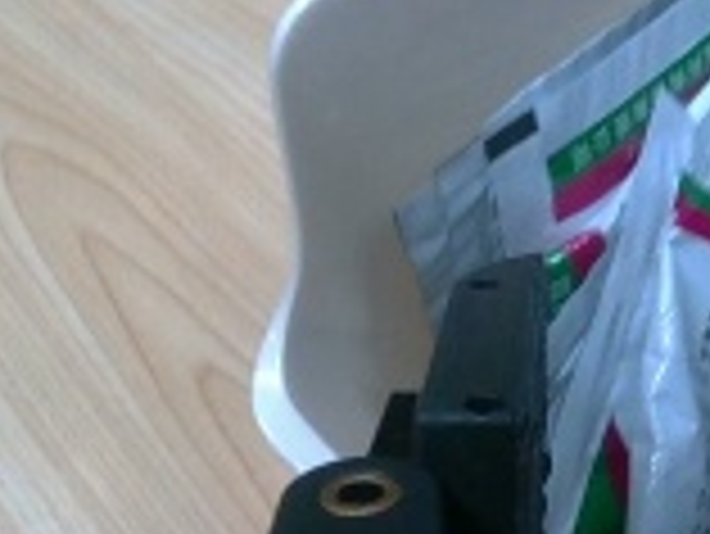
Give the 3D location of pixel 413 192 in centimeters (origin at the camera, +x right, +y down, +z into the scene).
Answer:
(1.0, -1.1, 15.1)

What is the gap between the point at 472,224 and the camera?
149 millimetres

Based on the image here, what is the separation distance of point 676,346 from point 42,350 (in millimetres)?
151

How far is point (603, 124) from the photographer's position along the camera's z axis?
0.502 feet

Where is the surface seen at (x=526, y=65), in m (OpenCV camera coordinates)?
(0.027, -0.031, 0.150)

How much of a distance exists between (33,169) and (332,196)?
144 millimetres

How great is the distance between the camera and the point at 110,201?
258 millimetres

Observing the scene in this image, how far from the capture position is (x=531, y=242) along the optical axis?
154 millimetres

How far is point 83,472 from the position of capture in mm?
214

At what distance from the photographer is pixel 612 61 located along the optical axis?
151 millimetres

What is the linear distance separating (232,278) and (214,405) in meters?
0.033

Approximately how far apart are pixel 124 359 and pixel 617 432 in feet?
0.421

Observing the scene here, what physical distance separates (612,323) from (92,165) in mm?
166

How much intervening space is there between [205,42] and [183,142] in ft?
0.125

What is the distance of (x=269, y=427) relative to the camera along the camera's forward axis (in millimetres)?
152

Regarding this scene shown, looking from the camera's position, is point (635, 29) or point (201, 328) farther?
point (201, 328)

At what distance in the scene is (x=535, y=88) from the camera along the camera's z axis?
144 millimetres

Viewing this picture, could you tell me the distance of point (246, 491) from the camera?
0.679 ft

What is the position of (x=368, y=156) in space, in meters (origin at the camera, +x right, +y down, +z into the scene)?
(0.003, -0.016, 0.143)
